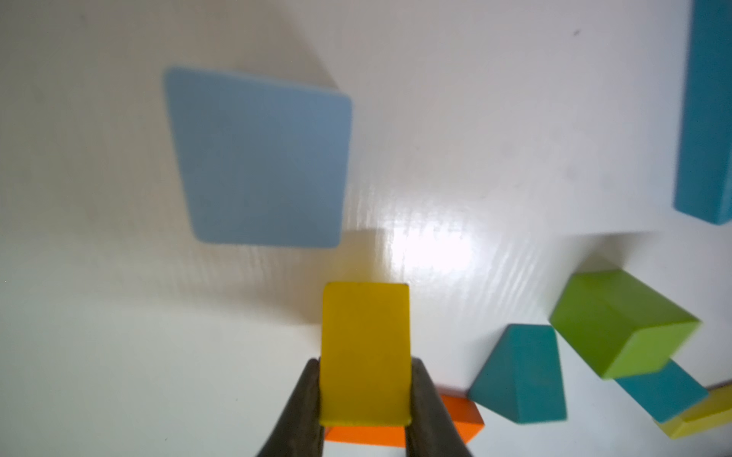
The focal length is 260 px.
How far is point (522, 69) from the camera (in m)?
0.073
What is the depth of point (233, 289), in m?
0.094
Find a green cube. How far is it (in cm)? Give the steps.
Location: (621, 324)
Edges: (591, 367), (645, 285)
Apparent span = √((645 − 591)² + (367 − 285)²) = 98 px
Actual span ≈ 4.1 cm
Distance = focal length × actual span / apparent span = 260 × 4.1 / 98 = 10.9 cm
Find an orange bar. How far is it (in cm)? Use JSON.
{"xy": [463, 413], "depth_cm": 14.5}
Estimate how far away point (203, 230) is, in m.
0.051
